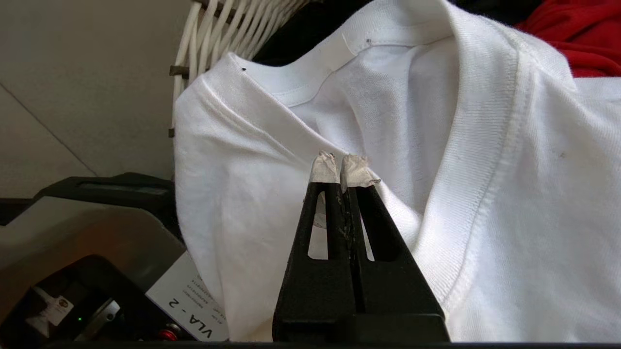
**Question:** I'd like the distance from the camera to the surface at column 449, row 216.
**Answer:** 13.9 centimetres

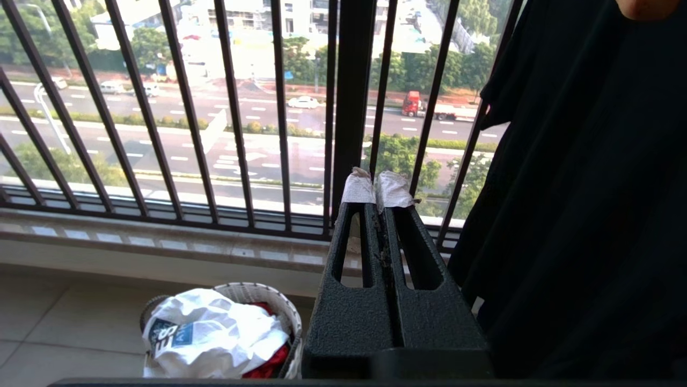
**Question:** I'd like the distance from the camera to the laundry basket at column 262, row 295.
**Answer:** 101.6 centimetres

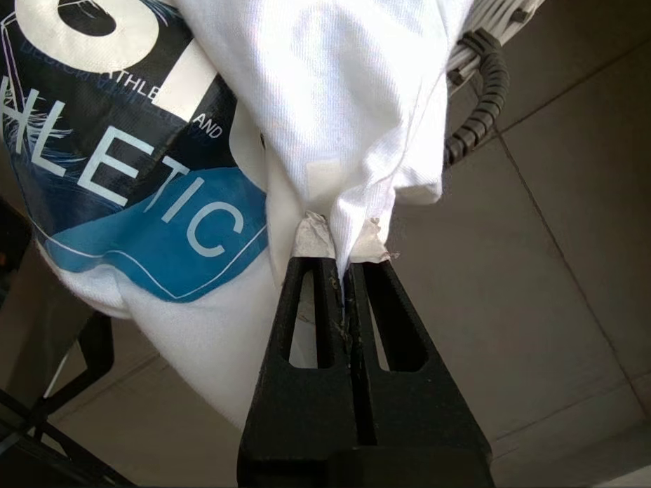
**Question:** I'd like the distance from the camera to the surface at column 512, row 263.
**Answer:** 74.7 centimetres

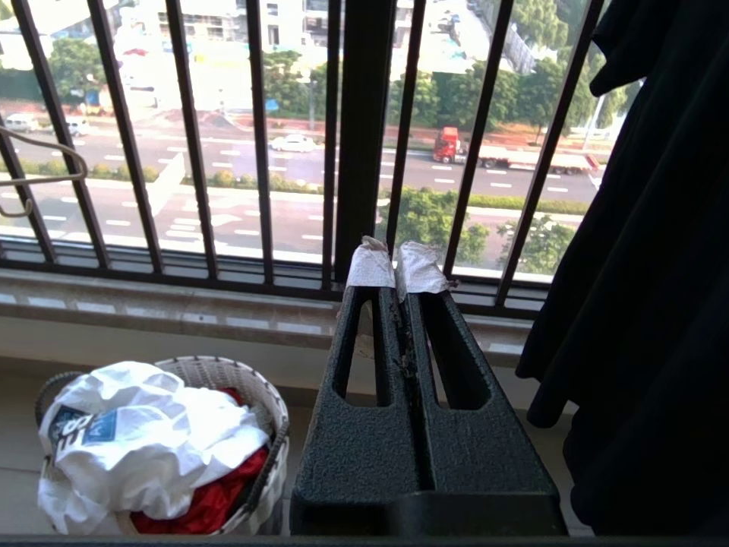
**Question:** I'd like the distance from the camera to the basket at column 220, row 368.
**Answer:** 92.5 centimetres

